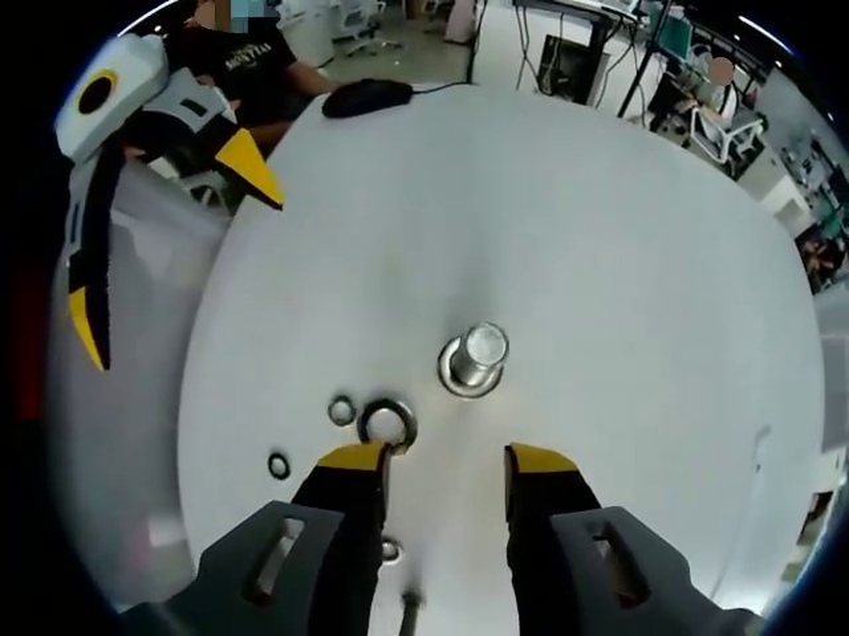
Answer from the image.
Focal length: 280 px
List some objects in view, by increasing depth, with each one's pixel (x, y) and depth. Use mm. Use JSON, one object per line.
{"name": "metal ring", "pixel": [391, 551], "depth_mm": 128}
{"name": "metal ring", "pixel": [445, 374], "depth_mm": 150}
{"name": "metal ring", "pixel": [402, 411], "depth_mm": 157}
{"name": "black computer mouse", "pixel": [361, 97], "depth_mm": 233}

